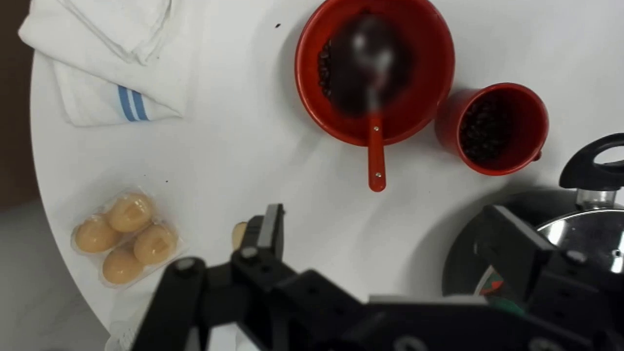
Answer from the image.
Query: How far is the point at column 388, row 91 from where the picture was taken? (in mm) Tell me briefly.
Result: It's 414 millimetres away.
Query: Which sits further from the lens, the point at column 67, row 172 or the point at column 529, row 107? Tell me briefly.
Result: The point at column 67, row 172 is deeper.
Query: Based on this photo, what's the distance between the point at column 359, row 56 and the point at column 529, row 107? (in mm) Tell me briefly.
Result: 183 millimetres
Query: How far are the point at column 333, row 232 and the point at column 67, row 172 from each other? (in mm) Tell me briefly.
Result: That's roughly 345 millimetres.
